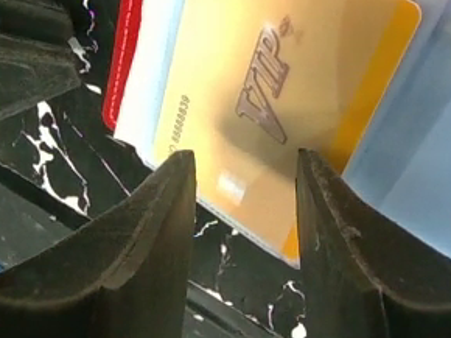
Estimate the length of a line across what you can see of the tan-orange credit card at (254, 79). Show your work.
Physical size ≈ 5.3 cm
Opposite edges: (178, 39), (360, 135)
Apparent size = √((360 − 178)² + (135 − 39)²) = 206 px
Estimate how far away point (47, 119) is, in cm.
22.3
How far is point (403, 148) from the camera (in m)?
0.139
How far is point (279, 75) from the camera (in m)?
0.145
